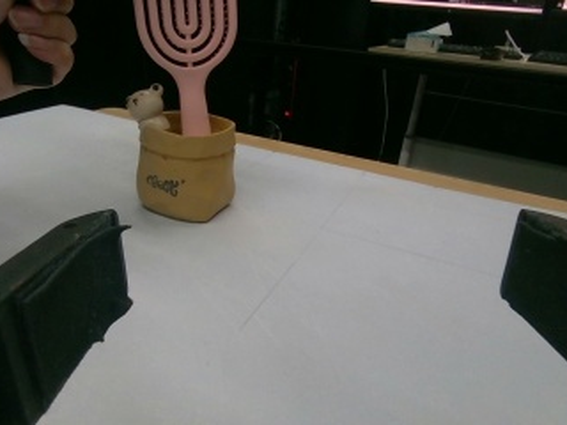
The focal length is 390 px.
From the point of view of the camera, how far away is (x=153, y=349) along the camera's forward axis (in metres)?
0.20

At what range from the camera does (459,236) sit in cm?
33.0

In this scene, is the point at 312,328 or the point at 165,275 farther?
the point at 165,275

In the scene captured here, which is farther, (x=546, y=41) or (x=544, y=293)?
(x=546, y=41)

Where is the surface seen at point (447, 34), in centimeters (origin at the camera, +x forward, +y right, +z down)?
(116.6, 49.7, -54.1)

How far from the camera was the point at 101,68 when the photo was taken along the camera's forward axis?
1.42m

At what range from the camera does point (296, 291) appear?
0.25 metres

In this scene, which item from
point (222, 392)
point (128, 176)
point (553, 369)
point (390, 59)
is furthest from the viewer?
point (390, 59)

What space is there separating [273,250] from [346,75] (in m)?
1.54

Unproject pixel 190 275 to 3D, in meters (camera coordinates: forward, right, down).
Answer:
(0.261, -0.063, 0.043)

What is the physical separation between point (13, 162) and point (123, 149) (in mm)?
114

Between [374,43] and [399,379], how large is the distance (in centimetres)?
161.0

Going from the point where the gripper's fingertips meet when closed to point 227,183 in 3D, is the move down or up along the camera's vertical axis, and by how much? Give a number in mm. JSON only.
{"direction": "up", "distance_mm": 34}

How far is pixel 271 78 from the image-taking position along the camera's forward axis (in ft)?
6.36

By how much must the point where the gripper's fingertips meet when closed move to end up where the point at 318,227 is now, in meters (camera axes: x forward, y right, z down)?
(0.216, 0.021, 0.004)

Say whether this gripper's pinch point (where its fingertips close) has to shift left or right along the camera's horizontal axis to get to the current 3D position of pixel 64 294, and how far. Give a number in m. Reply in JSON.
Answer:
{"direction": "left", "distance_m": 0.046}

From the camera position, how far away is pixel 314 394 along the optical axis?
0.19 metres

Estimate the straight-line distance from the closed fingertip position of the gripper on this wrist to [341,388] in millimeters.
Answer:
113

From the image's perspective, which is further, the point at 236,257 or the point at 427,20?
the point at 427,20

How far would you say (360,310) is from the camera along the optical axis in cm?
24.1

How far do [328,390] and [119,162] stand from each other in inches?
13.84

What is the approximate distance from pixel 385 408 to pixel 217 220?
0.654 feet

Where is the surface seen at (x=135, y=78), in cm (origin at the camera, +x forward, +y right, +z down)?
(146.8, -56.9, -51.4)

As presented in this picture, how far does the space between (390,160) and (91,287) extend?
176.1 cm

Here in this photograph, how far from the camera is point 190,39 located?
0.901 feet

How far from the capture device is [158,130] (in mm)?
292

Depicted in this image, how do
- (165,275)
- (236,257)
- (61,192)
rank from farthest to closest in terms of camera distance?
(61,192), (236,257), (165,275)
